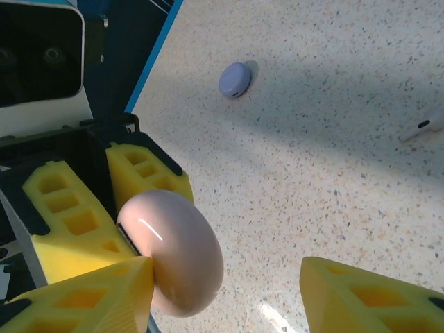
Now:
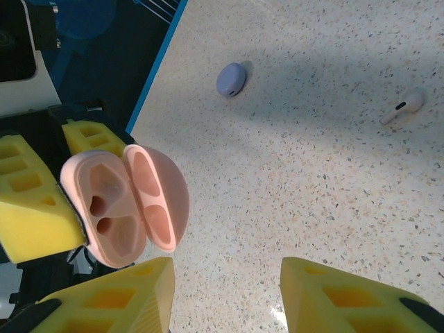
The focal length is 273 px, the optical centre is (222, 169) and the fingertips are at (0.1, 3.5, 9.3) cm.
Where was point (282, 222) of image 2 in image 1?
[288, 237]
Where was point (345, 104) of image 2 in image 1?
[359, 116]
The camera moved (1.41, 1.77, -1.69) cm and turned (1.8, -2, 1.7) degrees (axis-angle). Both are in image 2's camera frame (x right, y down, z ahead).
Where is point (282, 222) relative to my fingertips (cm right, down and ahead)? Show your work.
Same point in image 1: (288, 237)
Lens distortion: small
Without the rotation = (288, 237) rotated by (-1.8, 2, -1.7) degrees = (301, 245)
Parallax in y = 245 - 222 = 23 px
Pixels from centre = 245 - 169 = 76 px
Depth = (focal length * move down - pixels from centre * move ahead) / parallax = (273 * 1.77 - 76 * (-1.69)) / 23 = (483.21 - (-128.44)) / 23 = 611.65 / 23 = 26.6 cm
Right of the camera = (x - centre x) * depth / focal length = (282 - 222) * 26.6 / 273 = 5.8 cm
Down from the camera = (y - centre y) * depth / focal length = (222 - 169) * 26.6 / 273 = 5.2 cm
Offset = (right, down, depth) - fingertips = (5.8, 5.2, 26.6) - (0.1, 3.5, 9.3) = (5.7, 1.7, 17.3) cm
Between the fingers? no
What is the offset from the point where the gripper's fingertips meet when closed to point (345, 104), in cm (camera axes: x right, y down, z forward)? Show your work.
Same point in image 1: (359, 116)
Lens distortion: small
Without the rotation = (359, 116) rotated by (-1.8, 2, -1.7) degrees = (369, 120)
Parallax in x = 369 - 345 = 24 px
Pixels from centre = 369 - 222 = 147 px
Depth = (focal length * move right - pixels from centre * move ahead) / parallax = (273 * 1.41 - 147 * (-1.69)) / 24 = (384.93 - (-248.43)) / 24 = 633.36 / 24 = 26.4 cm
Right of the camera = (x - centre x) * depth / focal length = (345 - 222) * 26.4 / 273 = 11.9 cm
Down from the camera = (y - centre y) * depth / focal length = (104 - 169) * 26.4 / 273 = -6.3 cm
Offset = (right, down, depth) - fingertips = (11.9, -6.3, 26.4) - (0.1, 3.5, 9.3) = (11.8, -9.8, 17.1) cm
Between the fingers? no
